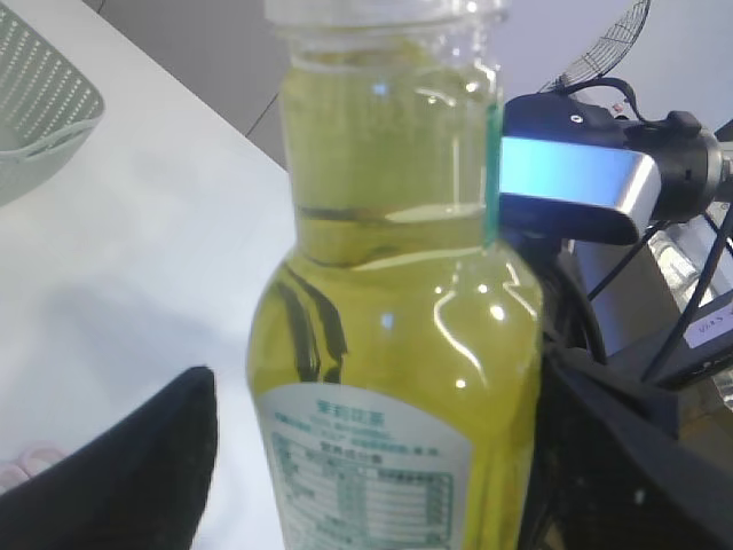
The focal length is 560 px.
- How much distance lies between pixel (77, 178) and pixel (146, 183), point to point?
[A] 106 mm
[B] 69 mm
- [B]
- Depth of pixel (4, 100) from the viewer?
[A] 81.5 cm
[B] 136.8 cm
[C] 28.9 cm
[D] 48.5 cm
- [D]
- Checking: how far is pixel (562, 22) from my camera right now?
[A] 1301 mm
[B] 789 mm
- [B]
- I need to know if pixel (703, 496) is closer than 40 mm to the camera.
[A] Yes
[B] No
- [B]
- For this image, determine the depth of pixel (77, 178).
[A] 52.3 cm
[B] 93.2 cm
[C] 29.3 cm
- [A]
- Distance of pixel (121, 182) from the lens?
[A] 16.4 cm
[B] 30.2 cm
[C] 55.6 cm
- [C]
